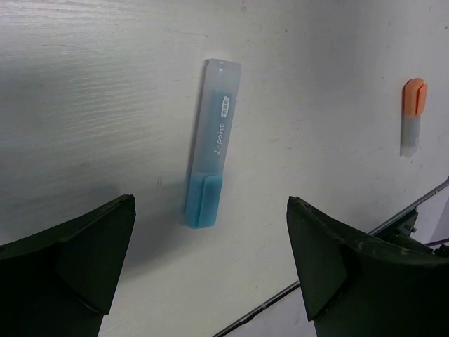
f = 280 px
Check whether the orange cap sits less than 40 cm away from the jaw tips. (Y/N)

Y

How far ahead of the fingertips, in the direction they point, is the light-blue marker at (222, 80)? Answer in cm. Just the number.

6.9

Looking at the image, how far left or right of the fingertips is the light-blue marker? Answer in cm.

0.7 right

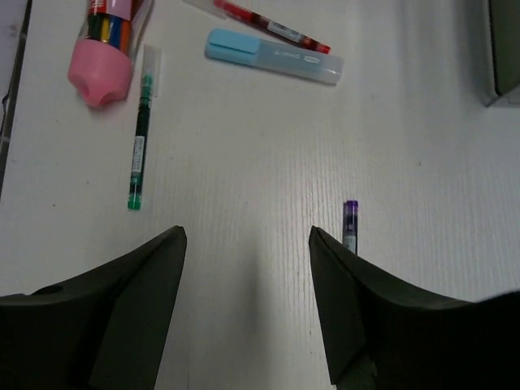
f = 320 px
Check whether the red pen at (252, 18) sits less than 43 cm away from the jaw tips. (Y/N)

Y

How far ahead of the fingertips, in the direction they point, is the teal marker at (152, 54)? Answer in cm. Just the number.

19.1

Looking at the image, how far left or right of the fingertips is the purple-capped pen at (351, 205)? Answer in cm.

7.9 right

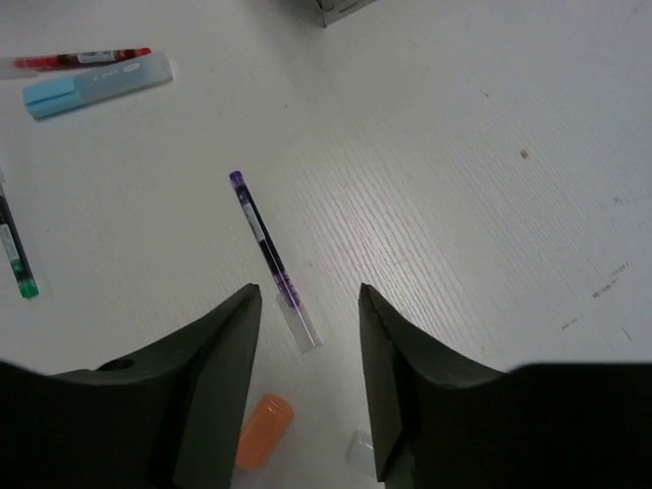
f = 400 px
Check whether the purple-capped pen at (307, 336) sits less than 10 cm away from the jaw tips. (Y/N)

N

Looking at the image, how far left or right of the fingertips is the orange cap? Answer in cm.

3.5 left

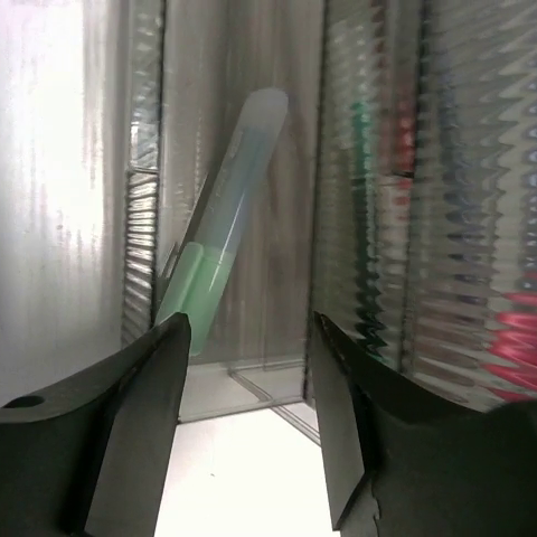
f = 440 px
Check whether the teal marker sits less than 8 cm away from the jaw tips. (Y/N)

Y

